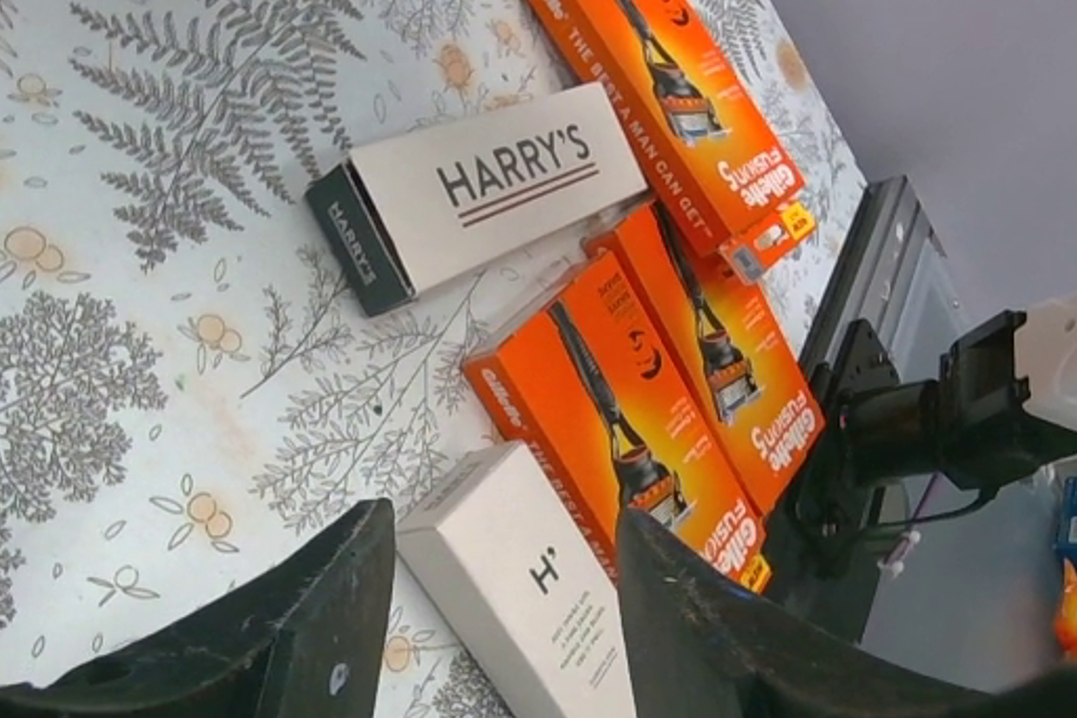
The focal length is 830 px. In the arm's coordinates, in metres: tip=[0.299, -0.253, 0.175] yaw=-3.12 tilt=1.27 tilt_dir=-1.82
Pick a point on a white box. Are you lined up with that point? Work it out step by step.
White box: pixel (496, 181)
Spot straight below the gripper: (184, 582)
Error right in the image: about 0.092 m
Error up in the image: about 0.165 m
Image right, in the arm's axes = (cos(yaw), sin(yaw)) = (cos(-3.12), sin(-3.12)) = (-1.000, -0.022)
Image up, in the arm's axes = (-sin(yaw), cos(yaw)) = (0.022, -1.000)
Move = error right * image right + error up * image up = 0.092 * (-1.000, -0.022) + 0.165 * (0.022, -1.000) = (-0.088, -0.167) m
New position = tip + move = (0.299, -0.253) + (-0.088, -0.167) = (0.211, -0.420) m
Distance to move = sqrt((-0.088)^2 + (-0.167)^2) = 0.189 m
Lined up (within 0.02 m)? 0.189 >= 0.02, so no
